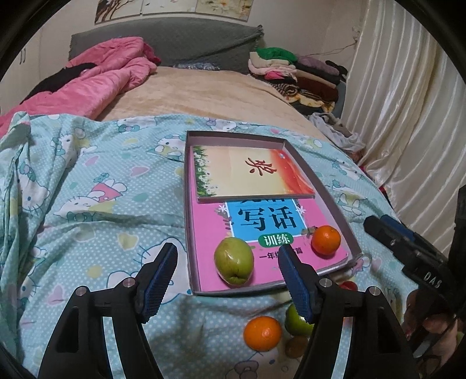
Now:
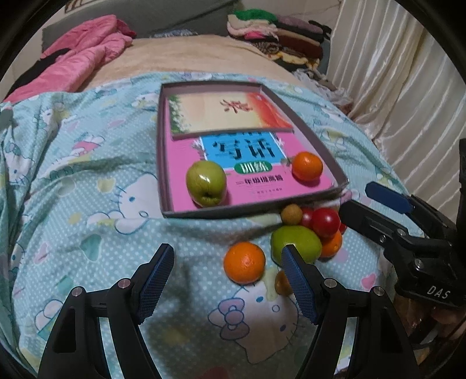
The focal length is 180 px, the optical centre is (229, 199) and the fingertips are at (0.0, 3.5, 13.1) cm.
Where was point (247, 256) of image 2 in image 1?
[267, 331]
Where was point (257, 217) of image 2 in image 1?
[278, 294]
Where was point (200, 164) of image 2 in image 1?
[229, 243]
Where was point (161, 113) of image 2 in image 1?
[188, 170]
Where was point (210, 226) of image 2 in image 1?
[236, 304]
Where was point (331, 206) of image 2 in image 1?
[344, 277]
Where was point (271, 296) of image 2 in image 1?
[282, 359]
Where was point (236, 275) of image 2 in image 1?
[255, 344]
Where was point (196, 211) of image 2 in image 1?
[226, 292]
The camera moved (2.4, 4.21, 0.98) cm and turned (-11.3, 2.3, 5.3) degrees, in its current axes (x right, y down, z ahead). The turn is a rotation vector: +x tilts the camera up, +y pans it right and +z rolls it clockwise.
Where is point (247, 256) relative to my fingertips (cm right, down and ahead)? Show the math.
Same point in image 1: (267, 331)
Lens distortion: too large to triangulate
Estimated depth ≈ 14.6 cm
Right of the camera ≈ 1.5 cm
Down from the camera ≈ 4.8 cm
Offset = (right, down, depth) − fingertips = (1.5, 4.8, 14.6) − (0.0, 3.5, 13.1) = (1.5, 1.3, 1.5) cm
Between the fingers? maybe
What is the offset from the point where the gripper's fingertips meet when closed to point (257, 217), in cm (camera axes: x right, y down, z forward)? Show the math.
Same point in image 1: (278, 294)
Lens distortion: too large to triangulate
Estimated depth ≈ 17.0 cm
Right of the camera = (x − centre x) × depth ÷ focal length = (257 − 229) × 17.0 ÷ 180 = 2.6 cm
Down from the camera = (y − centre y) × depth ÷ focal length = (217 − 199) × 17.0 ÷ 180 = 1.7 cm
Offset = (right, down, depth) − fingertips = (2.6, 1.7, 17.0) − (0.0, 3.5, 13.1) = (2.6, -1.8, 3.9) cm
Between the fingers? no
